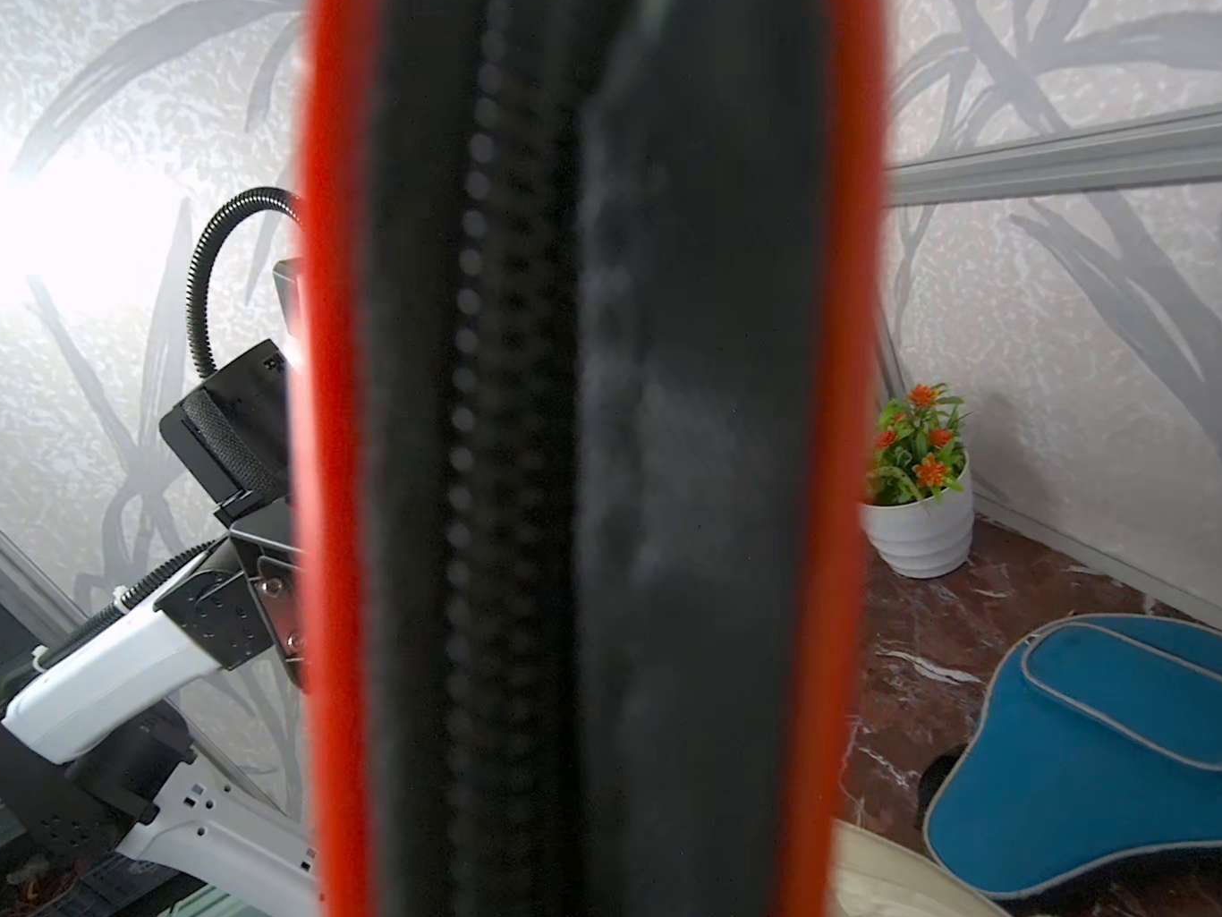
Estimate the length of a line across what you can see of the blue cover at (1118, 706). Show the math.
True span ~ 18.8 cm
Edges: (1101, 615), (1146, 851)
Apparent span = sqrt((1146 - 1101)**2 + (851 - 615)**2) = 240 px
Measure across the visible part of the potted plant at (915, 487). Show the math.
True span ~ 20.1 cm
Edges: (911, 390), (920, 577)
Apparent span = sqrt((920 - 911)**2 + (577 - 390)**2) = 187 px
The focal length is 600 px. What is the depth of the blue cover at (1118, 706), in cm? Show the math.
Distance from the camera = focal length * true span / apparent span = 600 * 18.8 / 240 = 47.0 cm
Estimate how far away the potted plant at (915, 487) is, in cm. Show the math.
Distance from the camera = focal length * true span / apparent span = 600 * 20.1 / 187 = 64.5 cm
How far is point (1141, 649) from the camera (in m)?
0.485
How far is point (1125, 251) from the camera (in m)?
0.462
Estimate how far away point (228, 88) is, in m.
0.589
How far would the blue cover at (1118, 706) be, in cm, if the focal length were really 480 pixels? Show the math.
Distance from the camera = focal length * true span / apparent span = 480 * 18.8 / 240 = 37.6 cm
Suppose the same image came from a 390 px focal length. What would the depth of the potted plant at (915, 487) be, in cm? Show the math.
Distance from the camera = focal length * true span / apparent span = 390 * 20.1 / 187 = 41.9 cm
